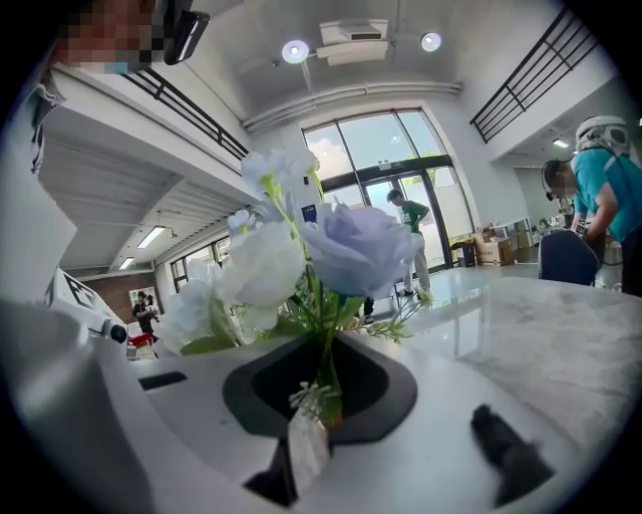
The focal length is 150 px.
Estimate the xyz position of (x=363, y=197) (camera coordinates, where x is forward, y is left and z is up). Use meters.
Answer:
(3.391, -0.957, 1.398)

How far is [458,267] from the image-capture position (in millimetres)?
3043

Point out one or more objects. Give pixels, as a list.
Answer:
- flower stems (328, 369)

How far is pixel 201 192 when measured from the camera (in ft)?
7.150

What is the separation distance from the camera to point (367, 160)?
338.3cm

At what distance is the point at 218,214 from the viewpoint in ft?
10.576

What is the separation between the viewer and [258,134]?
3.403 m

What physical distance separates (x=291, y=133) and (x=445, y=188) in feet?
14.230

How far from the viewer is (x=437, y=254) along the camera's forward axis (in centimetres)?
326.3

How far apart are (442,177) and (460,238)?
1694 millimetres

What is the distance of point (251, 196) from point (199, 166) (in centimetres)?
117.1

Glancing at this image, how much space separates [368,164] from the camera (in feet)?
11.091

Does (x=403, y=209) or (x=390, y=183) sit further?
(x=390, y=183)

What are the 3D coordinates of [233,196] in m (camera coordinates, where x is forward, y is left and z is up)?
(2.338, 1.577, 1.056)

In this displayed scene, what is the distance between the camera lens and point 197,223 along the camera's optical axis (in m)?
3.206

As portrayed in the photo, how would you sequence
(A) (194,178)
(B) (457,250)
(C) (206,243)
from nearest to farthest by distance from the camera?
(A) (194,178), (B) (457,250), (C) (206,243)

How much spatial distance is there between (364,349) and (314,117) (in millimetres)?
4936

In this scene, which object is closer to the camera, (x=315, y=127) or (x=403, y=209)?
(x=403, y=209)
